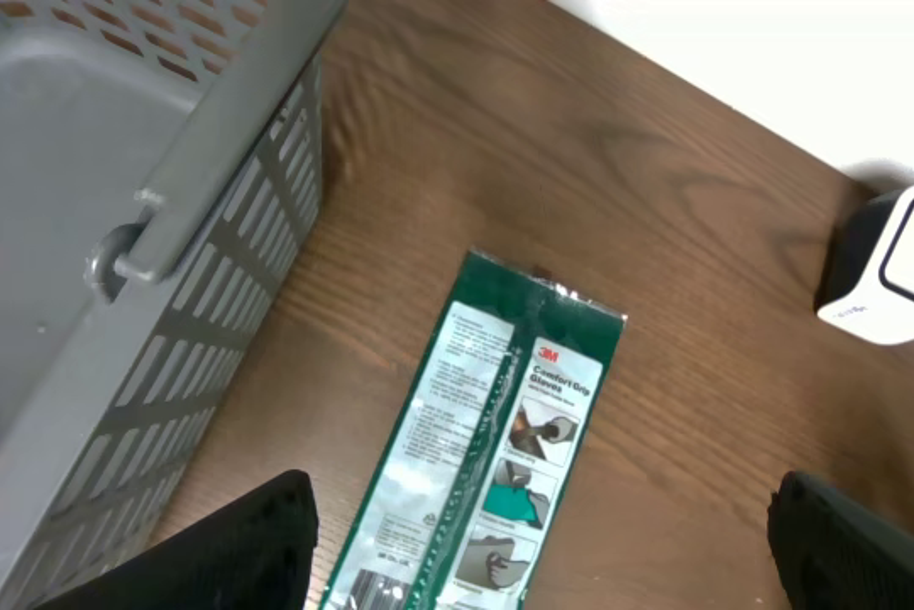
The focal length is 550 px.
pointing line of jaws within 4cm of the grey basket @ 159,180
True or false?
False
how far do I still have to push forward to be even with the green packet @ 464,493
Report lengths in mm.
~225mm
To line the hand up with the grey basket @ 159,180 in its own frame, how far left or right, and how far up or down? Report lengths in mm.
Left 95mm and up 40mm
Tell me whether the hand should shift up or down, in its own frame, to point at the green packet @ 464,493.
Down
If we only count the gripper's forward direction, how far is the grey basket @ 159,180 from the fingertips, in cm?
~6.6cm
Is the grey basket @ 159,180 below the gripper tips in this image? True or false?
False
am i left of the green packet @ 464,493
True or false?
False
